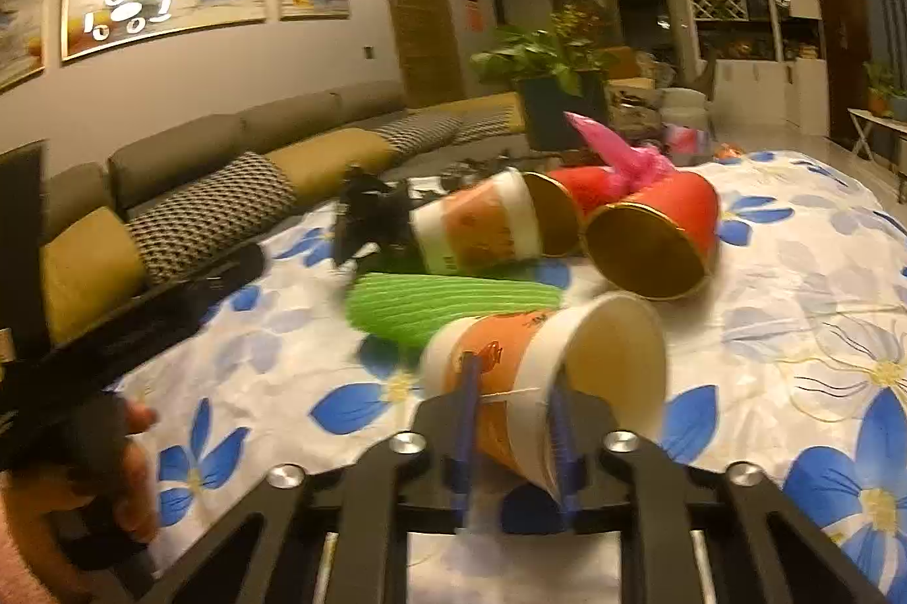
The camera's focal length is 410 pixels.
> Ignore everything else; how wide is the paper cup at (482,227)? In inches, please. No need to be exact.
~2 inches.
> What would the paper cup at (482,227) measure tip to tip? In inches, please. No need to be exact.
~3 inches.
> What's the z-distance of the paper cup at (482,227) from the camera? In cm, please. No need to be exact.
~27 centimeters.
